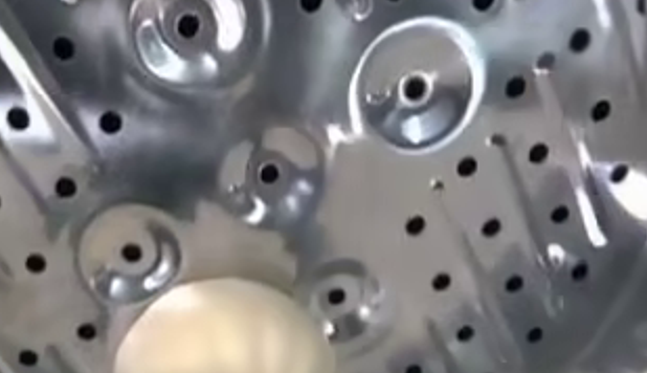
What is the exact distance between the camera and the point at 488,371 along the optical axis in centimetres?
26.6

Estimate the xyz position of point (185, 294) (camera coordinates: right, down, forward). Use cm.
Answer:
(-4.9, 3.8, 23.6)

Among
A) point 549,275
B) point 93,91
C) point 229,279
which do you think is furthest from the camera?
point 549,275

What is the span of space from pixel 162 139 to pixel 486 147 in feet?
0.346

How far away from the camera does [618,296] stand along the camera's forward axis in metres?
0.263

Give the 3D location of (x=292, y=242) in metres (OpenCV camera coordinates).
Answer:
(-0.011, 0.019, 0.232)

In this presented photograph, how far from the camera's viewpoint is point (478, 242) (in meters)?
0.248

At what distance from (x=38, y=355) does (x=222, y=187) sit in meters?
0.087

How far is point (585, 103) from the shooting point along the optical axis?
24.1 centimetres

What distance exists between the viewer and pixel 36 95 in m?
0.196

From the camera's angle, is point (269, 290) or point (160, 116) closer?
point (160, 116)

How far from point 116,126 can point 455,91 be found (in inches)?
4.19

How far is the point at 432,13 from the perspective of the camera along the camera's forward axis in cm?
21.9

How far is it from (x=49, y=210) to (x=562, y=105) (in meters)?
0.168

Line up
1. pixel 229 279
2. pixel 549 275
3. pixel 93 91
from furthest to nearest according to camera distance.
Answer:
pixel 549 275 > pixel 229 279 > pixel 93 91

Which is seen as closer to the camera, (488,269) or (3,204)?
(3,204)

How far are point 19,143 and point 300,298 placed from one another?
0.107 metres

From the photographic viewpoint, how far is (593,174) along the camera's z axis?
0.250 m

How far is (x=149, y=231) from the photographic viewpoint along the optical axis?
0.218 m

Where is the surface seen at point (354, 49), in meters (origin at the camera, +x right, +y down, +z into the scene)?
(0.008, -0.041, 0.216)

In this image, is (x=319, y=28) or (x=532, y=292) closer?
(x=319, y=28)

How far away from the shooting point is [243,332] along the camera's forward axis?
230 millimetres
